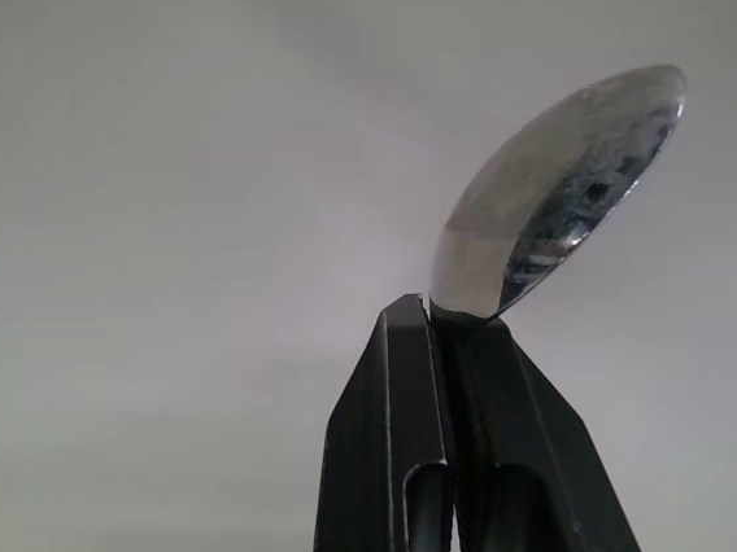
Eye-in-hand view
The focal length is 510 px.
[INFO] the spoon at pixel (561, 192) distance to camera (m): 0.071
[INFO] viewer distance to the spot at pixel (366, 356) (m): 0.074
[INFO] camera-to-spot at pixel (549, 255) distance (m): 0.074
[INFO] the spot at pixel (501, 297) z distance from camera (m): 0.076
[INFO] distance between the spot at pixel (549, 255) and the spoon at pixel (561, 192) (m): 0.009
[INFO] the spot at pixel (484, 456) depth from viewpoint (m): 0.062
